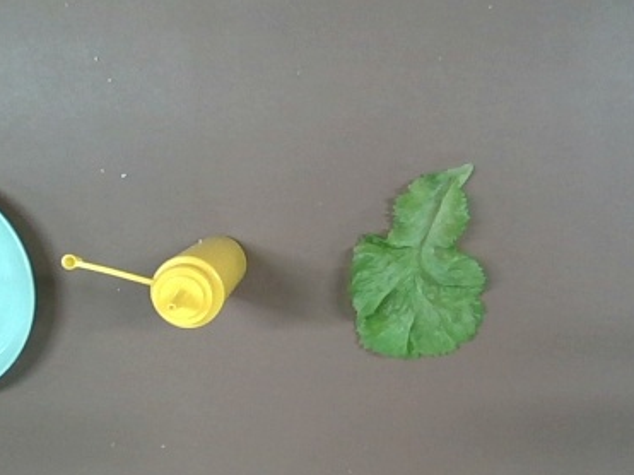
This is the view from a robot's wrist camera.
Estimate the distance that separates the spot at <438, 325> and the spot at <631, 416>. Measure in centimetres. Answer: About 19.3 centimeters.
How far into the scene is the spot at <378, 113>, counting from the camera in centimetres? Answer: About 54.9 centimeters.
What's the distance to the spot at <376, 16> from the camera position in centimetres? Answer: About 54.2 centimeters.
